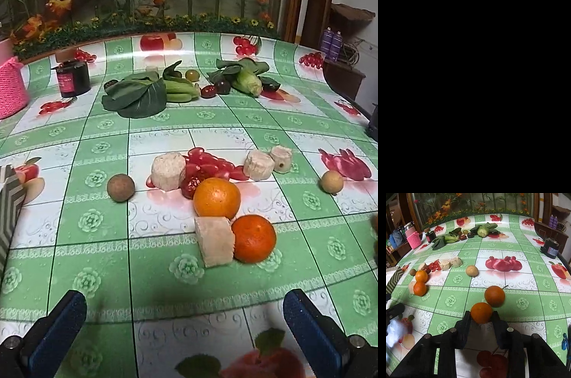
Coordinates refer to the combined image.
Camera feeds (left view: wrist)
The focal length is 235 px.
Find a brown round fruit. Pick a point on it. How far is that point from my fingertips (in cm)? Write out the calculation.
Where the fingertips would meet: at (184, 285), depth: about 13.1 cm
Brown round fruit: at (120, 188), depth: about 17.3 cm
Ahead = object depth - fingertip depth = 17.3 - 13.1 = 4.2 cm
Right of the fingertips: about -4.9 cm
Down from the fingertips: about -6.2 cm
Total distance = sqrt(ahead^2 + right^2 + down^2) = sqrt(4.2^2 + (-4.9)^2 + (-6.2)^2) = 8.9 cm
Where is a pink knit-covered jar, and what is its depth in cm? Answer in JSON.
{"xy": [4, 88], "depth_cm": 25.9}
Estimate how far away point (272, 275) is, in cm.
15.0
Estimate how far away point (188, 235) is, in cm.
16.8
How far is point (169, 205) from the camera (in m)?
0.184
